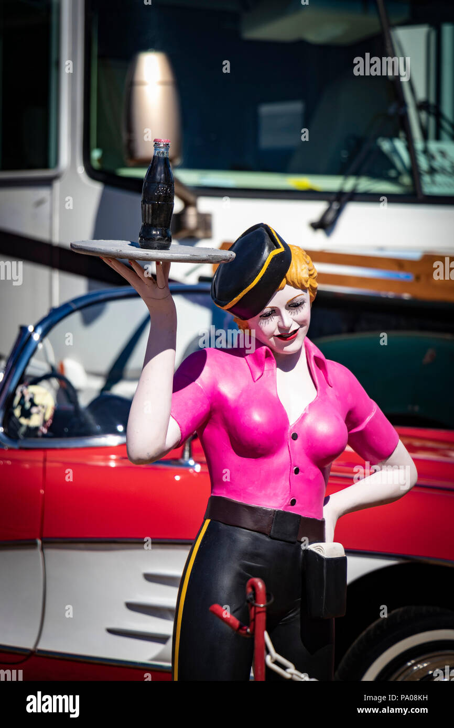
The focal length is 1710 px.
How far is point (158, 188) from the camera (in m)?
2.910
